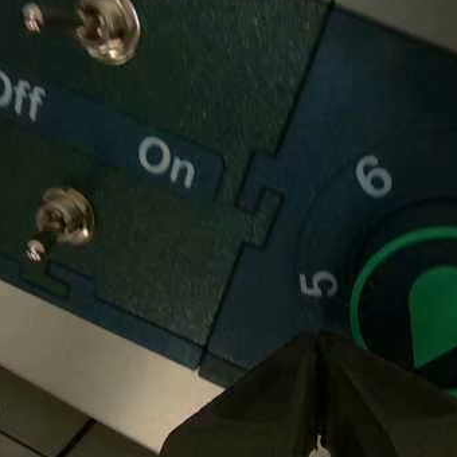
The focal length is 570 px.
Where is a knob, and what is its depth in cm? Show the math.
Position in the image: (63, 218)
Opposite edges: (36, 220), (90, 238)
Size in pixels = √((90 − 36)² + (238 − 220)²) = 57 px
Real size ≈ 1.5 cm
Distance = focal length × real size / size in pixels = 570 × 1.5 / 57 = 15.0 cm
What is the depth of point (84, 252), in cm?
16.7
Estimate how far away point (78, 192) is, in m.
0.16
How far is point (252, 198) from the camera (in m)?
0.15
